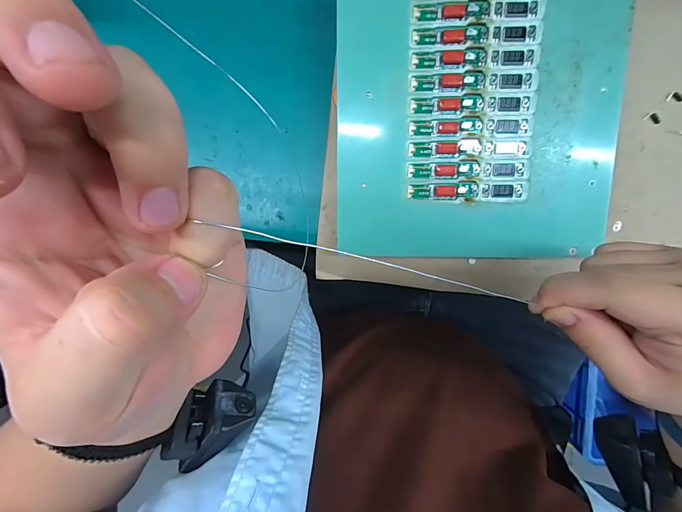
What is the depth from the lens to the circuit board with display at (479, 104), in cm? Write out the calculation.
Edges: (409, 106), (534, 102)
True span across the line of sight ≈ 9.9 cm
Span in pixels = sqrt((534 - 409)^2 + (106 - 102)^2) = 125 px
Focal length ≈ 370 px
Distance = focal length * true span / span in pixels = 370 * 9.9 / 125 = 29.3 cm
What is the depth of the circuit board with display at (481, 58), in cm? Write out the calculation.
Edges: (410, 60), (536, 56)
True span across the line of sight ≈ 9.8 cm
Span in pixels = sqrt((536 - 410)^2 + (60 - 56)^2) = 126 px
Distance = focal length * true span / span in pixels = 370 * 9.8 / 126 = 28.8 cm
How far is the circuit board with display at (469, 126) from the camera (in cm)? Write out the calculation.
Edges: (408, 127), (529, 125)
True span across the line of sight ≈ 9.6 cm
Span in pixels = sqrt((529 - 408)^2 + (127 - 125)^2) = 121 px
Distance = focal length * true span / span in pixels = 370 * 9.6 / 121 = 29.4 cm
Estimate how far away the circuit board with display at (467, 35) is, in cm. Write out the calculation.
Edges: (411, 37), (540, 31)
True span across the line of sight ≈ 9.8 cm
Span in pixels = sqrt((540 - 411)^2 + (37 - 31)^2) = 129 px
Distance = focal length * true span / span in pixels = 370 * 9.8 / 129 = 28.1 cm
